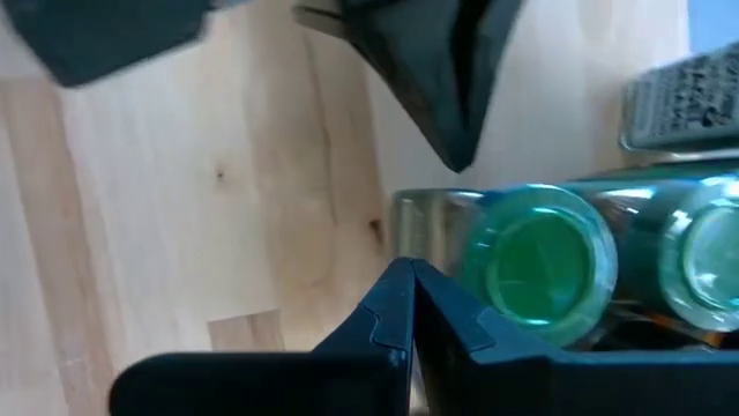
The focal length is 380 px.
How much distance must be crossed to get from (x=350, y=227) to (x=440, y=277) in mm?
155

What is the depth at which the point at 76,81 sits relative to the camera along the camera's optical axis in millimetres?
65

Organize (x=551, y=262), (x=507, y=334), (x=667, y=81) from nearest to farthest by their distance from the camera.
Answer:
(x=507, y=334) → (x=551, y=262) → (x=667, y=81)

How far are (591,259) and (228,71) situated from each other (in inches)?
8.57

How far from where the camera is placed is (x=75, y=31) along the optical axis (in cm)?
6.1

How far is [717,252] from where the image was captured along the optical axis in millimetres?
104

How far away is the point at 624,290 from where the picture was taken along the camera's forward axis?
0.375 feet

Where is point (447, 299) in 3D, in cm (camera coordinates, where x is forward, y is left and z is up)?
(7.7, -1.5, -1.9)

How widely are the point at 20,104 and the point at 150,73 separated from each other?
7.2 centimetres

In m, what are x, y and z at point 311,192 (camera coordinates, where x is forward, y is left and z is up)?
(0.236, 0.041, 0.010)

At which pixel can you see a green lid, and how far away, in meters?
(537, 266), 0.098 meters

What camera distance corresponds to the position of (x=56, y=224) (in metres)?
0.215

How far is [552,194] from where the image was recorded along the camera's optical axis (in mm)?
99

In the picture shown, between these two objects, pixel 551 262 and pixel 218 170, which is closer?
pixel 551 262

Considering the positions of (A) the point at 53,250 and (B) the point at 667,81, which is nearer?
(B) the point at 667,81

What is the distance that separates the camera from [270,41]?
8.97 inches

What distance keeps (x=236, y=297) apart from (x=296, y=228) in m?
0.057

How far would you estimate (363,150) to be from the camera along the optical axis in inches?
9.43
